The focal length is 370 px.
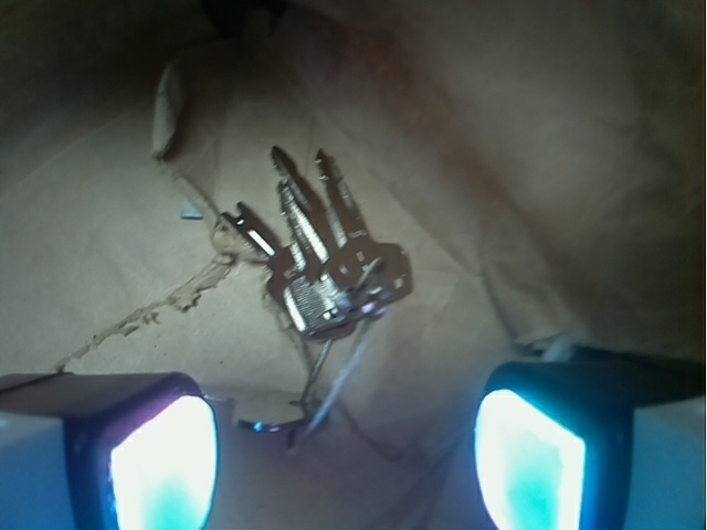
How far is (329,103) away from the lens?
0.409 feet

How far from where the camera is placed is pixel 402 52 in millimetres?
105

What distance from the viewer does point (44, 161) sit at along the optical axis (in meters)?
0.12

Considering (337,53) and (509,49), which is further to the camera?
(337,53)

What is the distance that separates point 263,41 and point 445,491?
157 mm

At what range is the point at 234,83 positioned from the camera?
0.12m

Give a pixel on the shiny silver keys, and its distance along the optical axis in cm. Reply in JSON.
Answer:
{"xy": [326, 260], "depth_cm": 11.7}

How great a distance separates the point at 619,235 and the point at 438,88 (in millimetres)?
61

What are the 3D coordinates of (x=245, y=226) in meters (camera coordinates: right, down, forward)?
(-0.029, -0.014, 0.118)

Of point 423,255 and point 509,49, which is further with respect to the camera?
point 423,255

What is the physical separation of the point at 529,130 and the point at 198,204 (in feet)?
0.32

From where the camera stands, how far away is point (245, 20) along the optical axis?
12.1 cm

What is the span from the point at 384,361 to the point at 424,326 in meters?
0.02

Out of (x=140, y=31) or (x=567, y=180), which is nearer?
(x=567, y=180)

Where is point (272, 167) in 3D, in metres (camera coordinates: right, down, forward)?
(-0.022, -0.035, 0.123)

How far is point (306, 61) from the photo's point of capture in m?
0.12

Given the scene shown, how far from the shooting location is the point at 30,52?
4.19 inches

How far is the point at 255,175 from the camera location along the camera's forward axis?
4.80 inches
